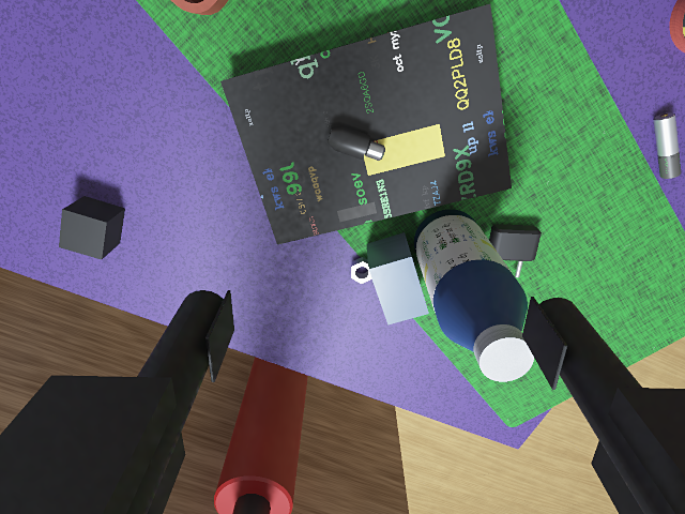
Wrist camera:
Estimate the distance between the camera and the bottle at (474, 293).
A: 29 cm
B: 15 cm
A
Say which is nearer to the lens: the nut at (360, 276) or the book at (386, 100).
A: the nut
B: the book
B
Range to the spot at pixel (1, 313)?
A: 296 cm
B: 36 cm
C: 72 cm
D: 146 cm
C
